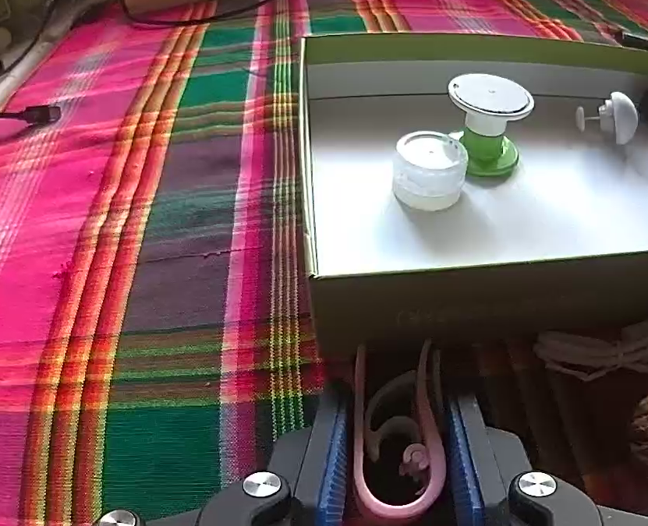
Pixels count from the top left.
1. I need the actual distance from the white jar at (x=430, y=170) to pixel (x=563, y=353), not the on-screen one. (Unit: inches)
3.0
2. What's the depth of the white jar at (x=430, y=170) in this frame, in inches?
6.3
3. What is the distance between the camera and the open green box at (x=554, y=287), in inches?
4.5
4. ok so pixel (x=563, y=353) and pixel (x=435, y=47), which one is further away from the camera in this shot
pixel (x=435, y=47)
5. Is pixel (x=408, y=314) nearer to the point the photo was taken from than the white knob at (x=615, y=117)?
yep
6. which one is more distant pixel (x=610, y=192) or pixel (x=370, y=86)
pixel (x=370, y=86)
